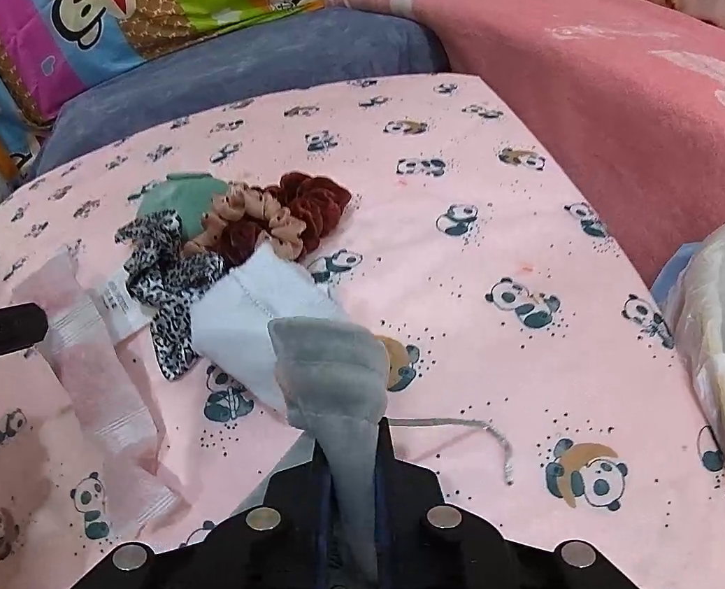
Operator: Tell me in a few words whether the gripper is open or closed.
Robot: Closed on grey fabric.
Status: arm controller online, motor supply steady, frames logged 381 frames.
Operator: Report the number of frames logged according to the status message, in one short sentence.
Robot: The status message gives 381 frames logged.
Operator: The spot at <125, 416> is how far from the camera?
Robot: 0.164 m
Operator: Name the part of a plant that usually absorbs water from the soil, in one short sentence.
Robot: The roots usually absorb water from the soil.
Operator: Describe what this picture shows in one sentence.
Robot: A black gripper holds a piece of grey fabric above a pink panda-print sheet, where scrunchies and other small soft items are lying.
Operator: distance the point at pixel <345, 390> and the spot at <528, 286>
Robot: 0.145 m
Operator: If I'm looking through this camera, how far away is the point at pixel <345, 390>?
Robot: 0.101 m
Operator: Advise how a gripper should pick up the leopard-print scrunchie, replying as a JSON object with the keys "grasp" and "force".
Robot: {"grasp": "pinch a gathered fold of the fabric from above", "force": "gentle"}
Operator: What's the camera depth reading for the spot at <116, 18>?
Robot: 0.680 m
